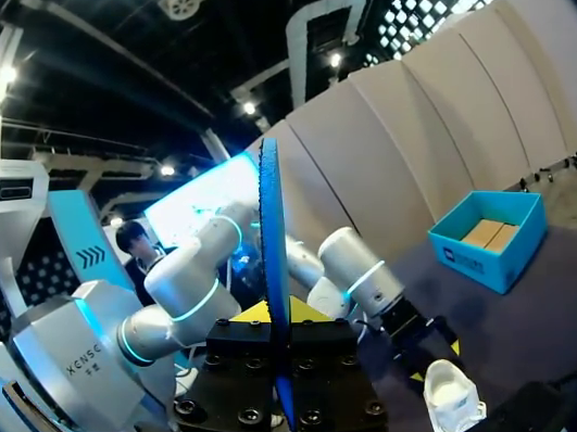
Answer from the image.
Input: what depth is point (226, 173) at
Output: 1.86 meters
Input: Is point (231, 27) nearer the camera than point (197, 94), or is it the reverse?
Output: Point (231, 27)
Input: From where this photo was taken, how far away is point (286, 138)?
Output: 1.96 meters
